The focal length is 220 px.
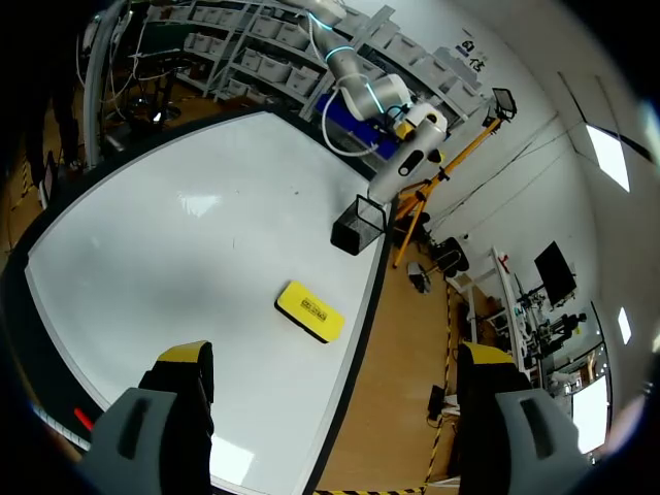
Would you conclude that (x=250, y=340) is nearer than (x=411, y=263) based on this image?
Yes

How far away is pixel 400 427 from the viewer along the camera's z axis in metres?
1.076

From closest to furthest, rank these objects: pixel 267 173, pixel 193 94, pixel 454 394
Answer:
1. pixel 267 173
2. pixel 454 394
3. pixel 193 94

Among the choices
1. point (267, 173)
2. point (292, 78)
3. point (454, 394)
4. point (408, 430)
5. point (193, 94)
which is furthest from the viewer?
point (193, 94)

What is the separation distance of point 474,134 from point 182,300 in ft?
8.759

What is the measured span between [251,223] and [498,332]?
3.885m

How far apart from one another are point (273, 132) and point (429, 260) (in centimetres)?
233.6

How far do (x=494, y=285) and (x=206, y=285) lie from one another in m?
3.941

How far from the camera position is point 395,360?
1.389 metres

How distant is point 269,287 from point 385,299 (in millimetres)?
1458

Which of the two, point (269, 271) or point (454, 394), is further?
point (454, 394)

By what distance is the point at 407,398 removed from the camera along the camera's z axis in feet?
4.086

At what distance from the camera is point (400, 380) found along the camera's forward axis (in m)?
1.310

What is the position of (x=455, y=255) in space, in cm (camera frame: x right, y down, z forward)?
(97.0, 2.1, 157.2)

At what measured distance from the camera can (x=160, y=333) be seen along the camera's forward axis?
0.199 meters

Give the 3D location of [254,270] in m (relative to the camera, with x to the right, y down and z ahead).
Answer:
(-0.131, 0.029, 0.334)

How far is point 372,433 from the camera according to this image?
972 mm

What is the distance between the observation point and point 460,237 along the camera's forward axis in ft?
8.597

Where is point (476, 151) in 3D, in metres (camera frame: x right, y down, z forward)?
(1.607, -1.153, 1.887)

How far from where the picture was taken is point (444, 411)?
4.225ft

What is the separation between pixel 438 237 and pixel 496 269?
102.8 centimetres

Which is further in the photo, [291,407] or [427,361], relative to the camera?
[427,361]

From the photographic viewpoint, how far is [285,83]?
169.0 cm
